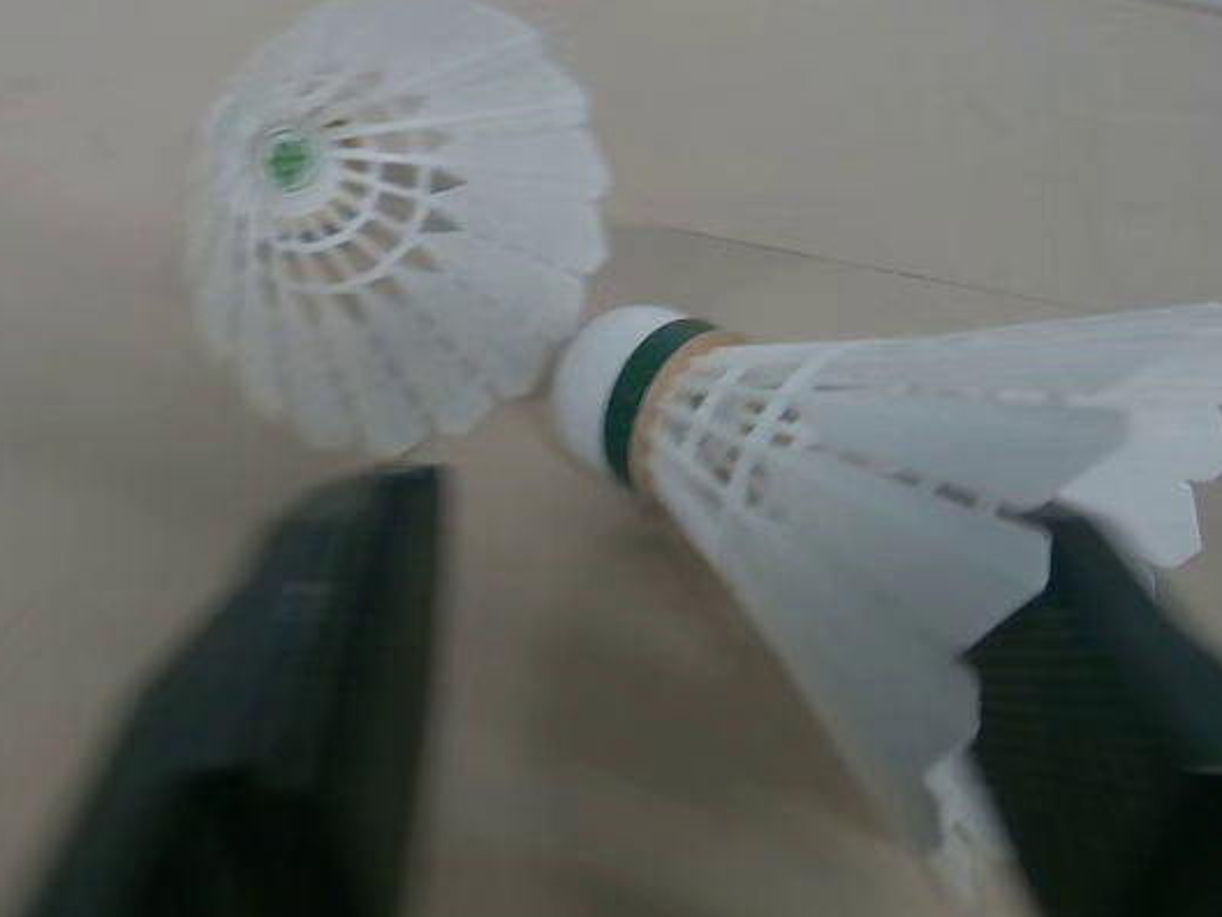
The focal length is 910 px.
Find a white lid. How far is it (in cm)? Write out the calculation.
Pixel: (602, 348)
Opposite edges: (569, 447), (639, 307)
Apparent size = √((639 − 569)² + (447 − 307)²) = 157 px
True size ≈ 2.5 cm
Distance = focal length × true size ÷ apparent size = 910 × 2.5 ÷ 157 = 14.5 cm
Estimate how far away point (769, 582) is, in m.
0.10
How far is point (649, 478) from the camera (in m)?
0.12
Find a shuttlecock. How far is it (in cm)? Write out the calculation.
Pixel: (401, 237)
Opposite edges: (199, 213), (601, 225)
Apparent size = √((601 − 199)² + (225 − 213)²) = 402 px
True size ≈ 6.9 cm
Distance = focal length × true size ÷ apparent size = 910 × 6.9 ÷ 402 = 15.6 cm
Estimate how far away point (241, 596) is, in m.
0.07
